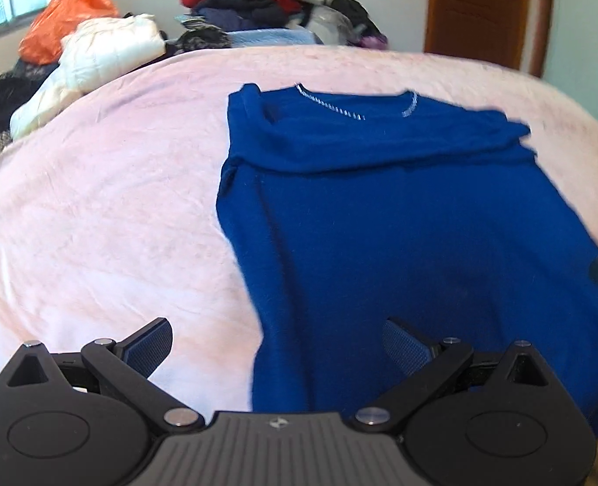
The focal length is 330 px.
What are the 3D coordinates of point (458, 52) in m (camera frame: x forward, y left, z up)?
(2.074, -1.320, 1.528)

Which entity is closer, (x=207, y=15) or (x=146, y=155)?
(x=146, y=155)

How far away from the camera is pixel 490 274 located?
0.736 ft

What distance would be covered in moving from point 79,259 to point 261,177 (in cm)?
18.7

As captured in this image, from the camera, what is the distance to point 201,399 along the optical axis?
165 millimetres

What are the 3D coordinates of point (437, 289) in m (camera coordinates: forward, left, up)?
(0.216, -0.099, -0.033)

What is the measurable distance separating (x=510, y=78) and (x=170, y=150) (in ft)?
2.943

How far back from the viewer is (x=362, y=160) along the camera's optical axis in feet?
1.039

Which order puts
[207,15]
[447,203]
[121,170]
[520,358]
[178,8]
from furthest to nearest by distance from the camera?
[178,8] > [207,15] > [121,170] > [447,203] > [520,358]

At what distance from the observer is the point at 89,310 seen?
19.8 centimetres

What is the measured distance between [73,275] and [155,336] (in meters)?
0.167

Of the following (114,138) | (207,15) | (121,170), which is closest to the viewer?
(121,170)

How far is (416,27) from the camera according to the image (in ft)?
6.637

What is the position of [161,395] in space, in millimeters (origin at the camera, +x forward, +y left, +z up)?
(64, 31, -36)

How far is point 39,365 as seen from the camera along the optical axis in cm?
6.8

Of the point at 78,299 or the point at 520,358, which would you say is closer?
the point at 520,358

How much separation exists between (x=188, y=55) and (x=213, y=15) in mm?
1155

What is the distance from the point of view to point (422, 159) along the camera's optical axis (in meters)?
0.331

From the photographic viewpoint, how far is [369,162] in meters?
0.317

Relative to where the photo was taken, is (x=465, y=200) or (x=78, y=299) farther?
(x=465, y=200)

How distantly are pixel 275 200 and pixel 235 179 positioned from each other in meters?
0.050

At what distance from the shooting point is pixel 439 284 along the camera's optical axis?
0.719 ft

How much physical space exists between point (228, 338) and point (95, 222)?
18.2cm
